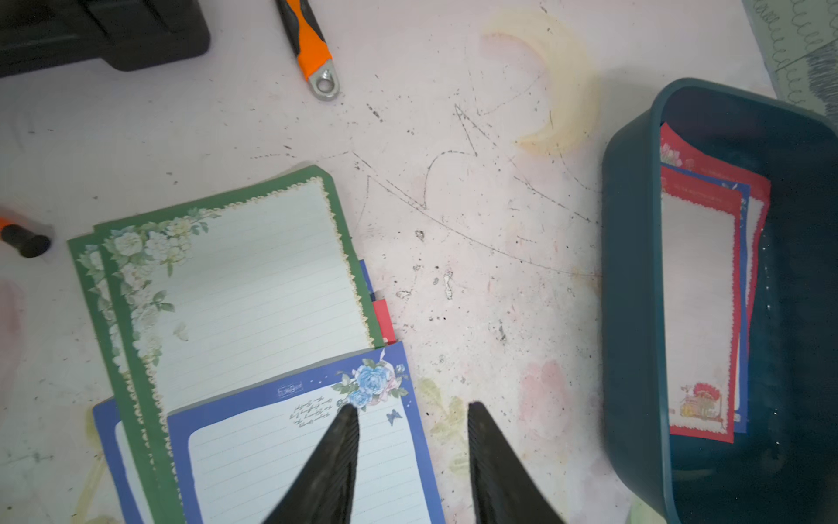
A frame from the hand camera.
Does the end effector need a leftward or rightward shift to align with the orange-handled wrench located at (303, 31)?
left

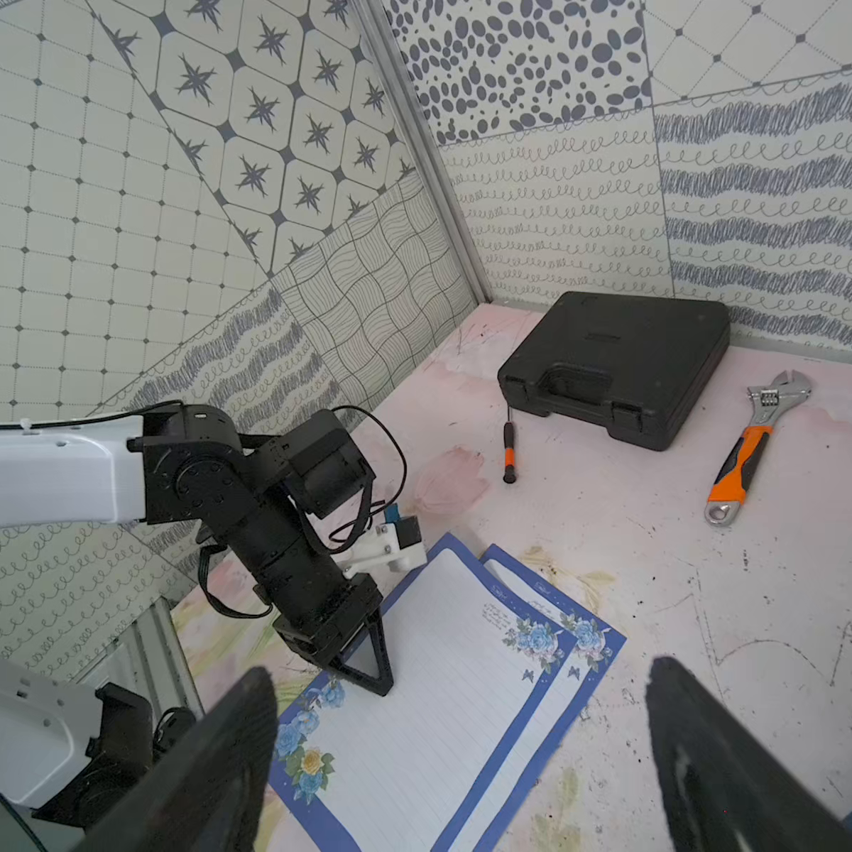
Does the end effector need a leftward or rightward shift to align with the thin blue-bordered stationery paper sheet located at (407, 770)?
left

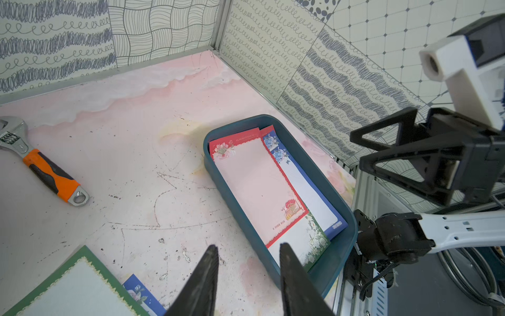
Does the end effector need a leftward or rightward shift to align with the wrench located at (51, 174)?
left

